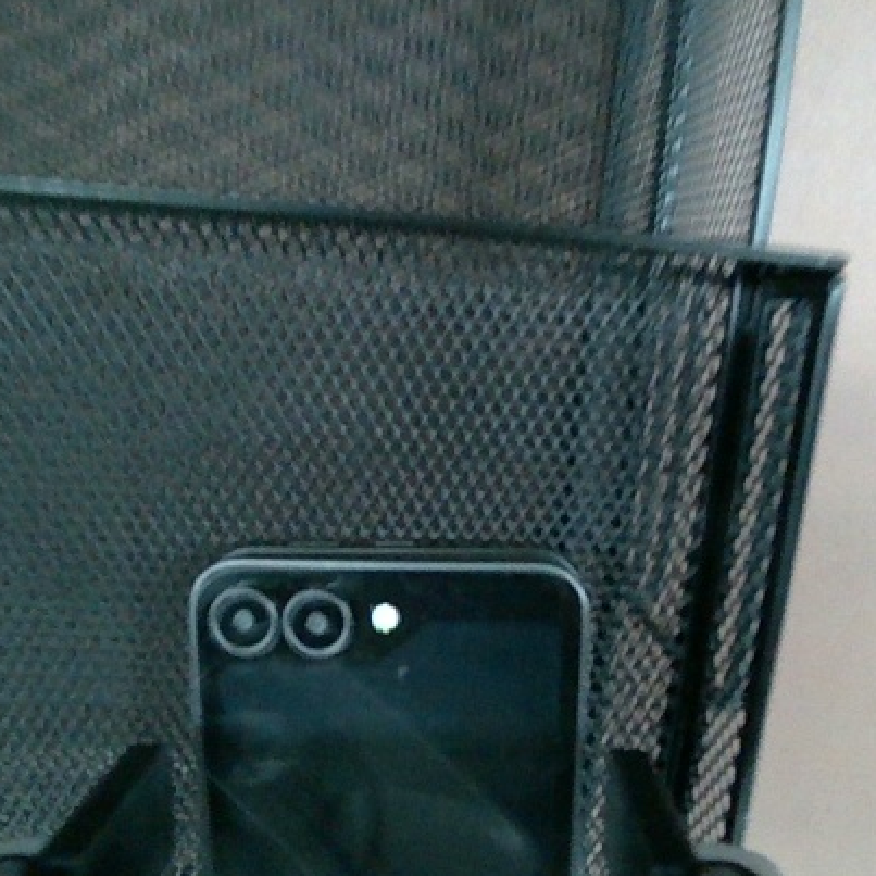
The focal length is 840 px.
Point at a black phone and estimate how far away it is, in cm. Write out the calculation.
Pixel: (390, 707)
Endpoints: (203, 751), (577, 751)
Size in the image = 577 − 203 = 374 px
True size ≈ 7.1 cm
Distance from the camera = focal length × true size / size in the image = 840 × 7.1 / 374 = 15.9 cm
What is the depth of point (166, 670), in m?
0.28
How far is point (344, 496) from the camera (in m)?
0.27
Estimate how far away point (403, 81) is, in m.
0.26
